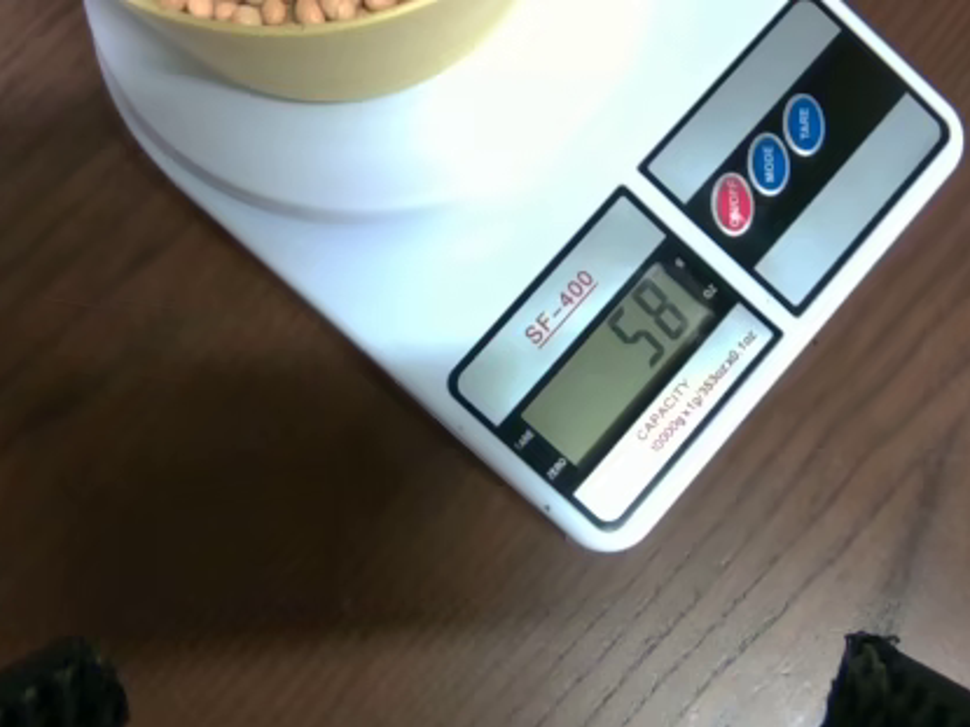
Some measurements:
How far must the jaws travel forward to reach the level of the scale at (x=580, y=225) in centimeters? Leave out the unit. Answer: 11.9
How deep is the bowl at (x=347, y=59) relative to the fingertips, in the gripper's pointing direction in centimeters? Leave out the unit. Answer: 8.8
Am I to the right of the scale, meaning I should slide left? Answer: Nope.
Is the display found on the right side of the jaws from the camera's view? Answer: Yep.
pointing line of jaws within 5 centimetres of the bowl Answer: Nope.
